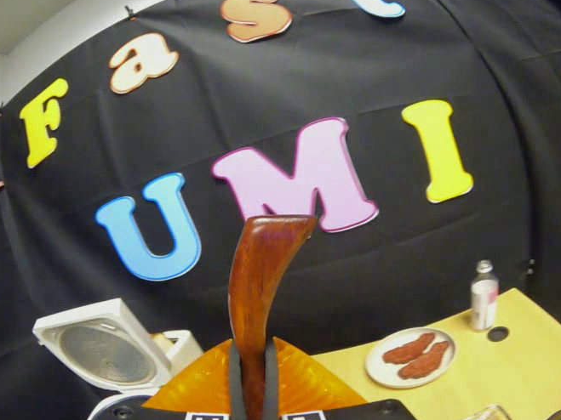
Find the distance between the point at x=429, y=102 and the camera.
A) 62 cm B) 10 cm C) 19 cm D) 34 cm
A
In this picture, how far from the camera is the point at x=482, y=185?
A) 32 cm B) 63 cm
B
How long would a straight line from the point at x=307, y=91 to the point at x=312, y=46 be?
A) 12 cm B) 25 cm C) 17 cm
C
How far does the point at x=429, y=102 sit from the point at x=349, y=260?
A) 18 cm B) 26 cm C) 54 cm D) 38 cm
C
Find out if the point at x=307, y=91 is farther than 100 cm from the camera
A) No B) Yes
A
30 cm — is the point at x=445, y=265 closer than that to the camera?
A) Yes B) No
B
